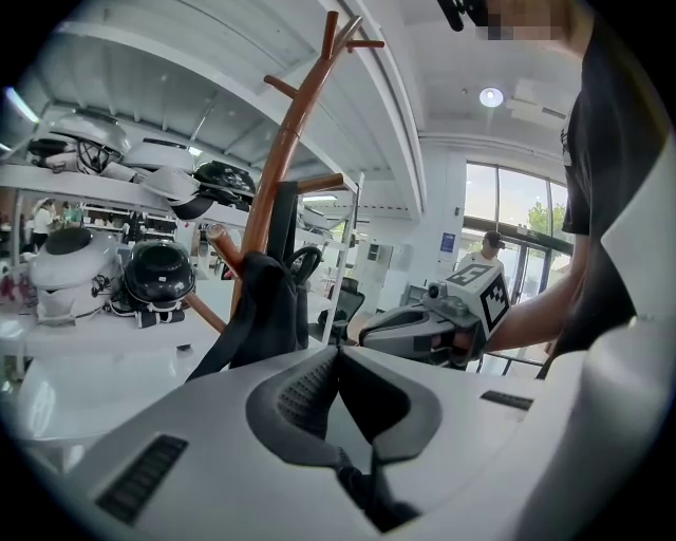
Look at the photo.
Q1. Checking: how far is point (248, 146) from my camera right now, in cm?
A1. 73.1

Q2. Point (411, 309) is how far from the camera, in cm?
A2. 22.0

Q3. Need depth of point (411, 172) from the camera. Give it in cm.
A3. 207.1

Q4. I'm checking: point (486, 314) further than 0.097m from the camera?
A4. Yes

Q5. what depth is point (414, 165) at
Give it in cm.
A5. 216.9

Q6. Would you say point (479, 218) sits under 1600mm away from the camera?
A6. No

